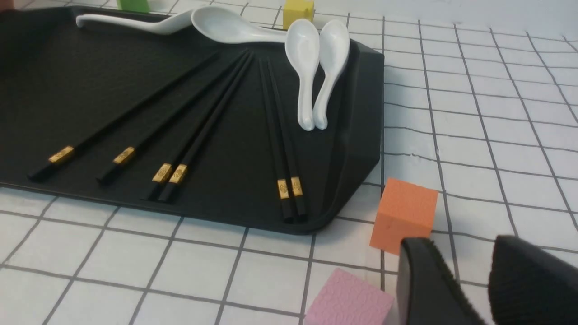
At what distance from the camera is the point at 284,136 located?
379 mm

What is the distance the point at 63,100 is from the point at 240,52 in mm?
201

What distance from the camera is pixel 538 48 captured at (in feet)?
1.76

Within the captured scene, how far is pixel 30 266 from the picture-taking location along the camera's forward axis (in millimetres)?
282

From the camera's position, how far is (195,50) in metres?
0.50

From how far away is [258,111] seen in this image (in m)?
0.41

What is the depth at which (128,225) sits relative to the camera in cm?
30.8

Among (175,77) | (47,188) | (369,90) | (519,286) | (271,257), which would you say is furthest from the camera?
(175,77)

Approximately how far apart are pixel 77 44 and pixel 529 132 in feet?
1.73

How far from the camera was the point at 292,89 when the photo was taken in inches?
17.49

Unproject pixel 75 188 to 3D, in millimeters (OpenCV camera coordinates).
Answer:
(-178, 15, 331)

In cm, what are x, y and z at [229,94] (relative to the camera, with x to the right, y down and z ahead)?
(-7.2, -8.0, 43.1)

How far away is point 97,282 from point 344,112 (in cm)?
24.7

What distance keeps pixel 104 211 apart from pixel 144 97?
0.487 ft

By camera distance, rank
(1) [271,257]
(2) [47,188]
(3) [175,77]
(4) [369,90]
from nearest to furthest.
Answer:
(1) [271,257]
(2) [47,188]
(4) [369,90]
(3) [175,77]

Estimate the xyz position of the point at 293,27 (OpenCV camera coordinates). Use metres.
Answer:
(-0.005, -0.156, 0.450)

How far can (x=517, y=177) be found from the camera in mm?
358

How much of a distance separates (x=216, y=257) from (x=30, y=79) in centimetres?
32.7

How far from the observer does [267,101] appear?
0.42 m

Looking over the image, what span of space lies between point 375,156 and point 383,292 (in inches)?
4.63

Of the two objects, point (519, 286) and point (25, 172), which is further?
point (25, 172)

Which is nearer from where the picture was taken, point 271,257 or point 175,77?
point 271,257

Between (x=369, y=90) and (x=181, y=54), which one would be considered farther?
(x=181, y=54)
